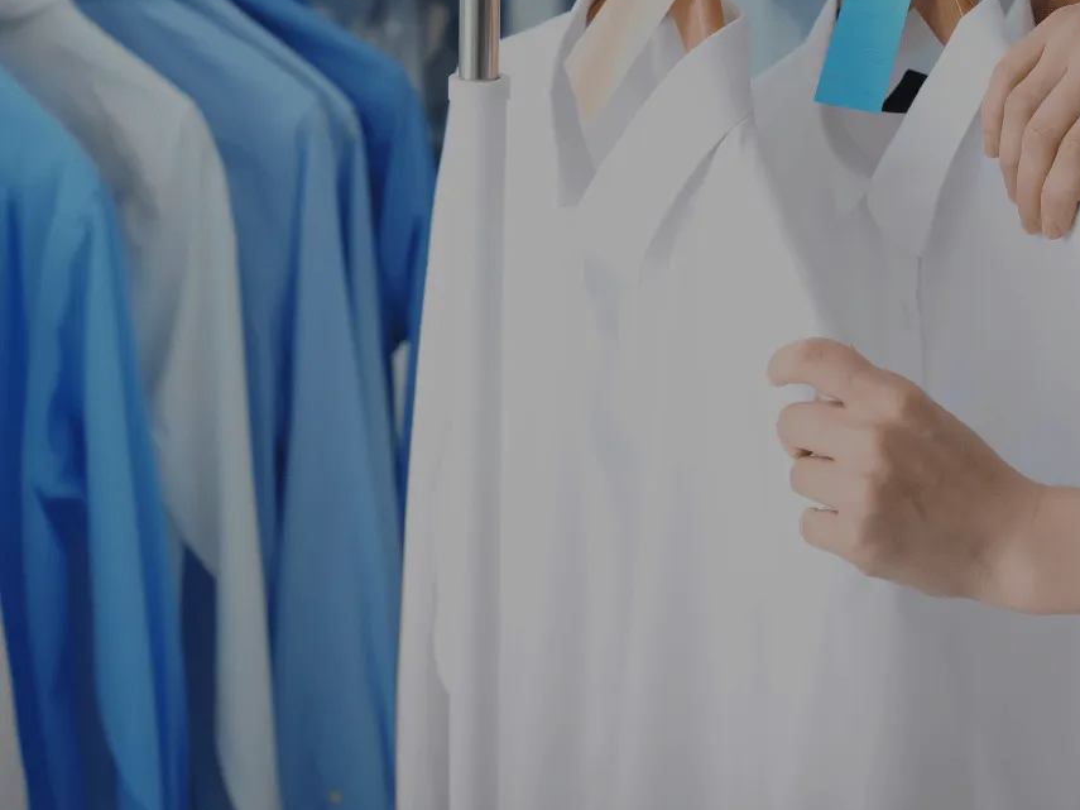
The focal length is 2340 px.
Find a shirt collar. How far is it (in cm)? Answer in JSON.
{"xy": [648, 137], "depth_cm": 107.6}
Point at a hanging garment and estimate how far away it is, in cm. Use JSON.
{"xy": [379, 125], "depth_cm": 155.4}
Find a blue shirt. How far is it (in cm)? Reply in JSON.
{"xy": [348, 191], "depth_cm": 146.3}
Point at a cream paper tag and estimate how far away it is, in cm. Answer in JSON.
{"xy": [634, 12], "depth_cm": 112.0}
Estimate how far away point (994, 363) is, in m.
1.13
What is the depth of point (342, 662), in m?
1.43
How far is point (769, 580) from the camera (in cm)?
107.9
